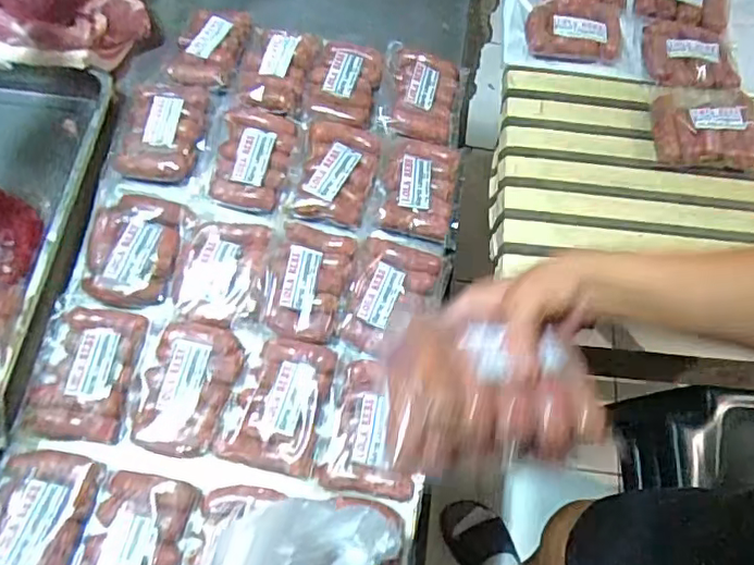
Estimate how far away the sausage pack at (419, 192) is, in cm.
75.5
